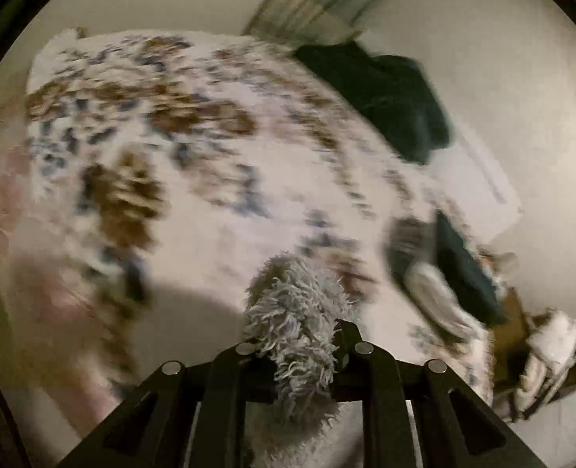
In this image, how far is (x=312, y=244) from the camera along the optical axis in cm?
45.9

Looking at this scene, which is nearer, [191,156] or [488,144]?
[191,156]

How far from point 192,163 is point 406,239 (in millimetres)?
599

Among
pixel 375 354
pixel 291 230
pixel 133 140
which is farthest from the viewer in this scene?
pixel 291 230

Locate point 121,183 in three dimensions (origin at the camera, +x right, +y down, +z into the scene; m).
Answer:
(-0.238, -0.072, 0.281)

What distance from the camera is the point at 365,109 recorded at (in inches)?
39.34

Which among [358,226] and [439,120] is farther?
[439,120]

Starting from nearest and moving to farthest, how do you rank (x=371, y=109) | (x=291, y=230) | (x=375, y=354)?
(x=375, y=354), (x=291, y=230), (x=371, y=109)

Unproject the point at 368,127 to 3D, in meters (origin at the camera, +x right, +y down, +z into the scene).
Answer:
(0.386, -0.517, 1.050)

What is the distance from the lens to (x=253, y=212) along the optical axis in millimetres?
410

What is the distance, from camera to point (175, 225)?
0.311m

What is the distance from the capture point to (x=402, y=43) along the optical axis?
113.9 centimetres

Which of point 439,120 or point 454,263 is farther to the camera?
point 439,120

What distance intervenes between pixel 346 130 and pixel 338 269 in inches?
24.09

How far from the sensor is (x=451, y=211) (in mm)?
1466

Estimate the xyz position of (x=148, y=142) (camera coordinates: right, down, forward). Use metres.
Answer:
(-0.233, -0.151, 0.333)

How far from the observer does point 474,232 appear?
1.432 meters

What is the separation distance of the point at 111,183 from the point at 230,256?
0.693ft

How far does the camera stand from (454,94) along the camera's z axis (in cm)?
113.3

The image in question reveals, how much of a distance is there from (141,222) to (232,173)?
0.191 meters

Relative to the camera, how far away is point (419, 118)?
1035mm

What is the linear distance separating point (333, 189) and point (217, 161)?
0.299 m

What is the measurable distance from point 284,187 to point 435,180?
143.9cm
